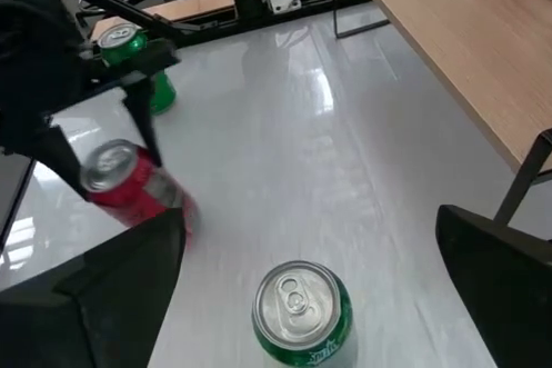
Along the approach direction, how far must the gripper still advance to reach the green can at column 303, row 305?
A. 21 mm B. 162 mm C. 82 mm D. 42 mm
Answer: C
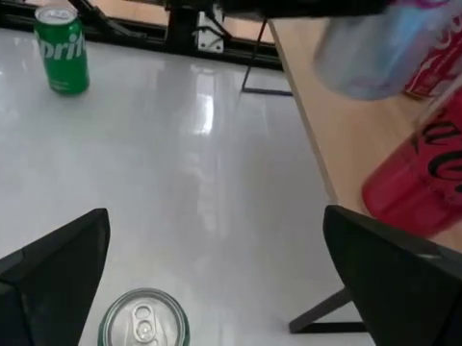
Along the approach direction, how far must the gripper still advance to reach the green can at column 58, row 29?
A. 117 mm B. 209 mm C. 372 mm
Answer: C
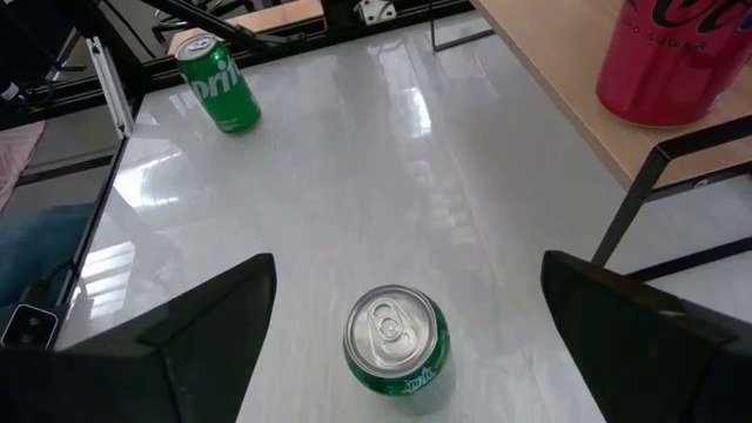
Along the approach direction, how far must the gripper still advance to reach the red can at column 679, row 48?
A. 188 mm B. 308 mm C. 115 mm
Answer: C
